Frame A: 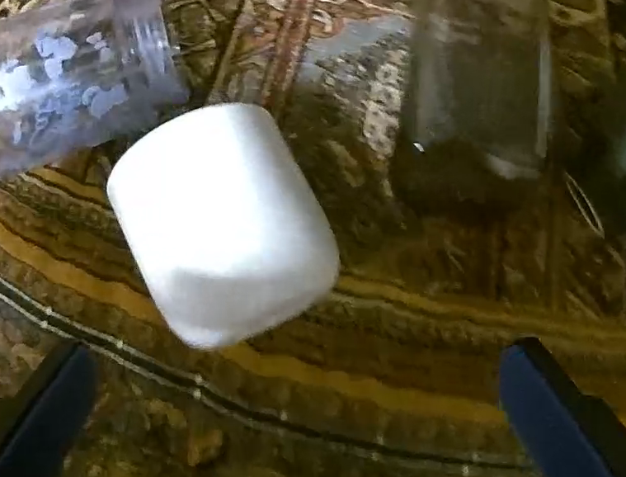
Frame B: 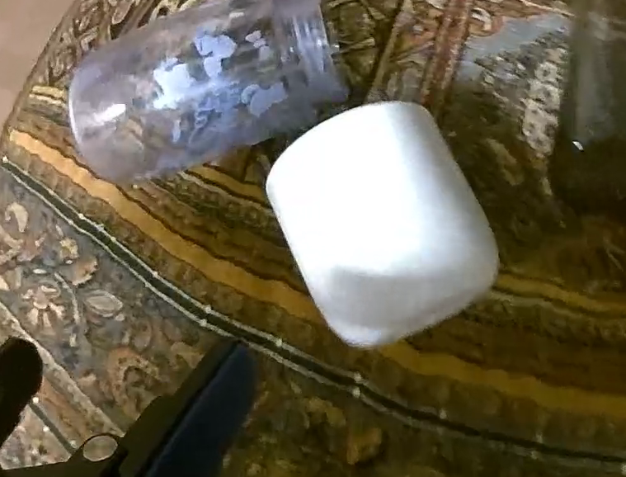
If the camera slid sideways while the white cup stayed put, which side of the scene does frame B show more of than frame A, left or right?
left

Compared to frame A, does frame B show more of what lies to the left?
yes

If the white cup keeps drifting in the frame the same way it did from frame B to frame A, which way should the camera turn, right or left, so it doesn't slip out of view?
left

